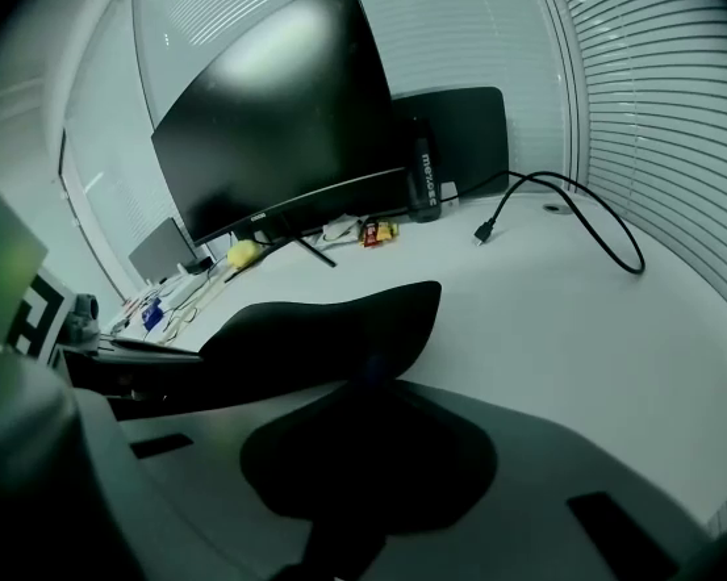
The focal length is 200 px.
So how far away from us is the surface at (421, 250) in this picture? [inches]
Around 11.9 inches.
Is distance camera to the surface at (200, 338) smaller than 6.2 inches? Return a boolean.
false
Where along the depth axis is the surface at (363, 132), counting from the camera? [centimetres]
24.4 centimetres from the camera.
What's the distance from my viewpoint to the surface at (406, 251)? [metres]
The surface at (406, 251) sits about 0.310 metres away.
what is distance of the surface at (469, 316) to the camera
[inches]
The camera is 7.2 inches from the surface at (469, 316).
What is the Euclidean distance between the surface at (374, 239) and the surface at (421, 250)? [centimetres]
My estimate is 9.0 centimetres.
